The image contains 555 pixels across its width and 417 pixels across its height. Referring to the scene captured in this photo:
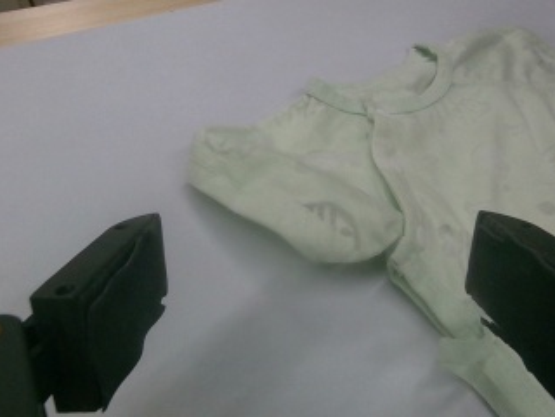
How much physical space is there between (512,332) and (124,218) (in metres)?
0.14

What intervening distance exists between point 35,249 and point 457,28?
34.0 centimetres

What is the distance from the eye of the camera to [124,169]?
181 millimetres

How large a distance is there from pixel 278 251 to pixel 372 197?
5.0 cm

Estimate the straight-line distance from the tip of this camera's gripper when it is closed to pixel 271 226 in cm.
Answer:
4.4

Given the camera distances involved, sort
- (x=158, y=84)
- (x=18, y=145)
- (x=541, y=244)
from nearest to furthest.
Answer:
(x=541, y=244) < (x=18, y=145) < (x=158, y=84)

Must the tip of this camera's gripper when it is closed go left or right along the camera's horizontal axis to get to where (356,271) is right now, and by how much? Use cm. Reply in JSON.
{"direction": "right", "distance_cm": 2.2}

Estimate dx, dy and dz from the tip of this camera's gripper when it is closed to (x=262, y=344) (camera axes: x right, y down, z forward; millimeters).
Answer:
(-15, 41, 20)

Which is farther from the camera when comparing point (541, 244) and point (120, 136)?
point (120, 136)

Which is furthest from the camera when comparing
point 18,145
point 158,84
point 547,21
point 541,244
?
point 547,21

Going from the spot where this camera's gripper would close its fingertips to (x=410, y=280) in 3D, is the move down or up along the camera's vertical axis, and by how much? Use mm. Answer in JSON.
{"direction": "down", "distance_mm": 21}

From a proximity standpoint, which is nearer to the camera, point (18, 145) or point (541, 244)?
point (541, 244)

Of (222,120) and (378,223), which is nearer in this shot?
(378,223)

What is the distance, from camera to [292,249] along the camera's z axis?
0.16 meters

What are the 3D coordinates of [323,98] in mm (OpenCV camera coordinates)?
(27, -65, 223)

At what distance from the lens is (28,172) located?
0.575ft

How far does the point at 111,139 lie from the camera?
194 millimetres

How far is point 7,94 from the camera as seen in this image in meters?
0.21

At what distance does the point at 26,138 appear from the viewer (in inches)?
7.46

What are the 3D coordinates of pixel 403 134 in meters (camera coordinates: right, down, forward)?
(0.072, -0.042, 0.214)

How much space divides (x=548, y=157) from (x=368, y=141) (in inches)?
4.08

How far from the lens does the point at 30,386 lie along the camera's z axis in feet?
0.17

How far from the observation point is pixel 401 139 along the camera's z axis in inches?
8.29

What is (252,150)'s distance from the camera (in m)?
0.18

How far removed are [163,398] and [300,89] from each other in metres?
0.19

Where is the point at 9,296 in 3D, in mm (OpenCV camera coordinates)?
(-98, 32, 137)

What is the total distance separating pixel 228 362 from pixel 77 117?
0.15 metres
